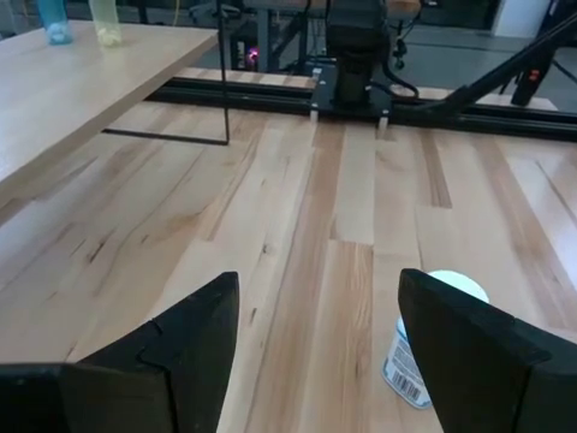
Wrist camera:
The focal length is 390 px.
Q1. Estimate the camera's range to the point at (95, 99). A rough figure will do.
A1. 27 centimetres from the camera.

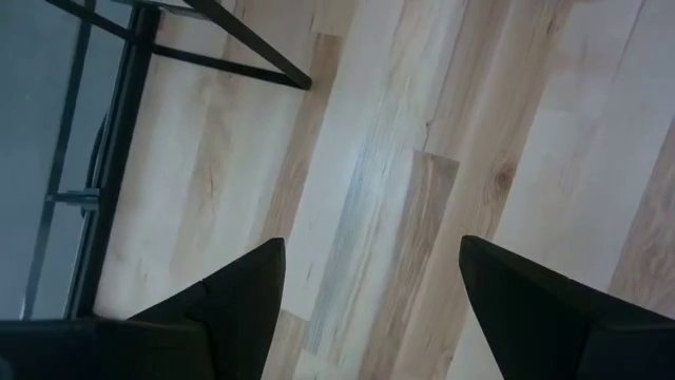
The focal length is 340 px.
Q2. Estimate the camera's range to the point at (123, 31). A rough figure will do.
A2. 35 centimetres from the camera.

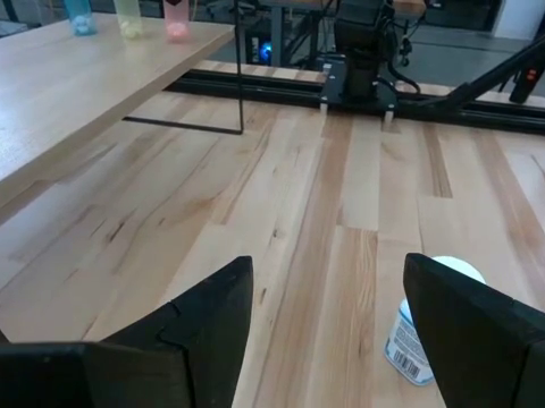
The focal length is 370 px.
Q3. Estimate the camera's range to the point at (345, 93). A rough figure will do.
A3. 60 centimetres from the camera.

